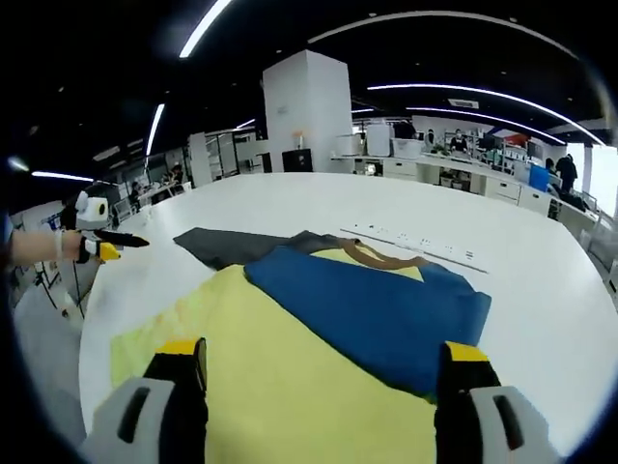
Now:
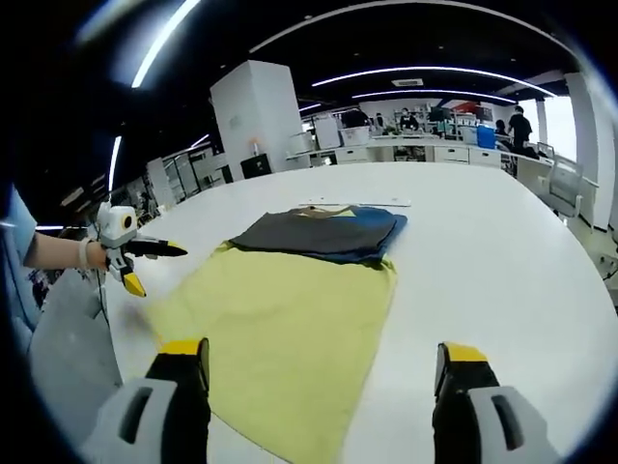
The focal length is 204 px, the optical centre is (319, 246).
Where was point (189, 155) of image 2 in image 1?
[234, 135]
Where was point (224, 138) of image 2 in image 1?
[270, 125]
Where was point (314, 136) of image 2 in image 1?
[363, 141]
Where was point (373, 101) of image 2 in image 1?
[426, 116]
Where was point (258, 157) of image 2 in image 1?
[301, 150]
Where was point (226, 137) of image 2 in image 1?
[272, 125]
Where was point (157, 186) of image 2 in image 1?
[196, 159]
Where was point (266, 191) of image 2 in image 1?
[304, 194]
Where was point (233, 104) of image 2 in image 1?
[284, 92]
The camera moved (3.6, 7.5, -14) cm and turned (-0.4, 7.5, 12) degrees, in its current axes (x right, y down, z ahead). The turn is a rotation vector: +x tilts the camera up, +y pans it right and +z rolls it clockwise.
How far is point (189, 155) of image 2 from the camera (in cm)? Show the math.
Same point in image 1: (234, 135)
Lens distortion: too large to triangulate
Estimated depth ~ 465.3 cm
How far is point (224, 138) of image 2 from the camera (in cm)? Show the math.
Same point in image 1: (270, 125)
Lens distortion: too large to triangulate
Estimated depth ~ 276.2 cm
